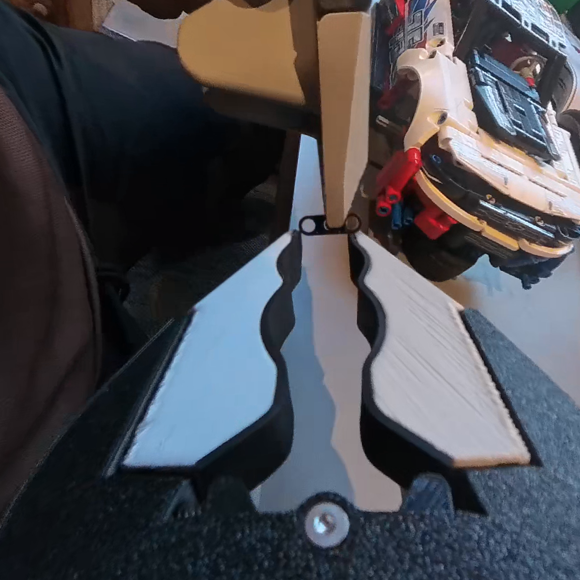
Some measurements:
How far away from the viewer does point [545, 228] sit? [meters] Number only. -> 0.185
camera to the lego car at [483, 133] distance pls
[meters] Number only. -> 0.183
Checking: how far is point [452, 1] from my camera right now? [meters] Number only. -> 0.226
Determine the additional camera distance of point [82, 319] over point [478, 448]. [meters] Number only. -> 0.143
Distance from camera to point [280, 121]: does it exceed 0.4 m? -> Nope.
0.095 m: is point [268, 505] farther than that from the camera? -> Yep.
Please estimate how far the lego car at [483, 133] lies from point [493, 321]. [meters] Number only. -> 0.115
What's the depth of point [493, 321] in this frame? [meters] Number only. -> 0.233
